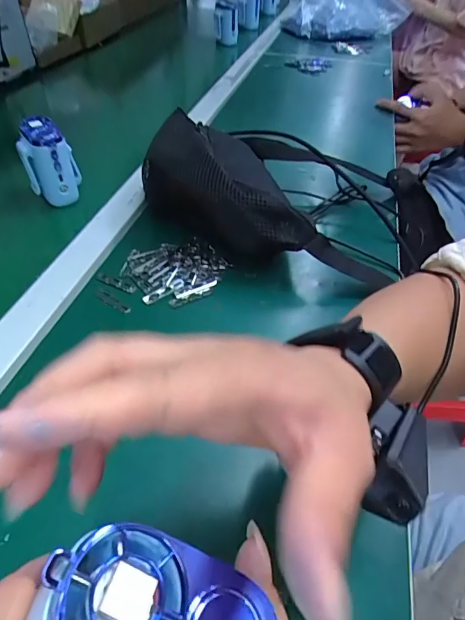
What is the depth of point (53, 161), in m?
0.467
